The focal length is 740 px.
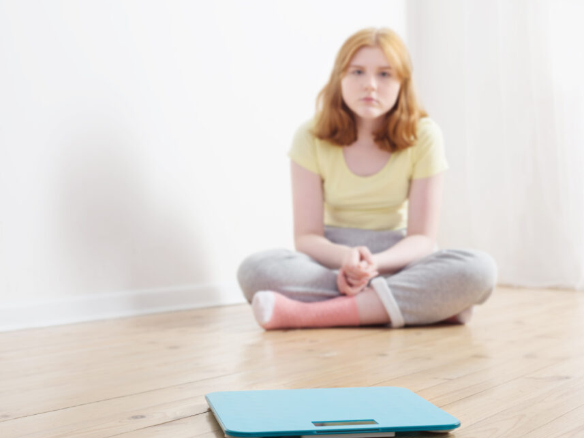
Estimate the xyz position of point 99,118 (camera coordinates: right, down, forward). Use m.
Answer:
(-0.44, -0.23, 1.71)

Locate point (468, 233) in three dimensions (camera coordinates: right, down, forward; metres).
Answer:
(0.58, 0.05, 2.43)

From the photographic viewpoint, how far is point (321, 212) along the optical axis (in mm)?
1738

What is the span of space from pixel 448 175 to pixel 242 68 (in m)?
0.85

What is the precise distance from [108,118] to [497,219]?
126 cm

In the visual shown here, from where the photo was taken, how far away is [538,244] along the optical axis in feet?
7.35

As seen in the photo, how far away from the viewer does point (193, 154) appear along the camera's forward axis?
1.90m

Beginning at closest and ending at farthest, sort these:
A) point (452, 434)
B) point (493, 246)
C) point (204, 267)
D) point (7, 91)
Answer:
1. point (452, 434)
2. point (7, 91)
3. point (204, 267)
4. point (493, 246)

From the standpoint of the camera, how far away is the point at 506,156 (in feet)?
7.54

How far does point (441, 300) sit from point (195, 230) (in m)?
0.69

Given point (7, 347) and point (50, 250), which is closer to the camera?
point (7, 347)

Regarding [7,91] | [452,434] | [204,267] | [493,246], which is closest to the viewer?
[452,434]

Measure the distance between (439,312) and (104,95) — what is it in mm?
894

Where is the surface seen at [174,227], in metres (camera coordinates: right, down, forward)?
(-0.29, 0.02, 1.86)

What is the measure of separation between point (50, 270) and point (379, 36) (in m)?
0.90

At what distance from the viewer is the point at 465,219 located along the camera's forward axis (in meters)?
2.45

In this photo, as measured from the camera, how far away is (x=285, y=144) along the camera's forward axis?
7.03ft

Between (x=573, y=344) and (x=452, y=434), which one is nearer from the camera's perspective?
(x=452, y=434)

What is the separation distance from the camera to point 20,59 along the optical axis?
1.55m

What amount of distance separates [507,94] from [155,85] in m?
1.10

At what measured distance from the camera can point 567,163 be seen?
7.03 feet

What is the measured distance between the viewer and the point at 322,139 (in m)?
1.76
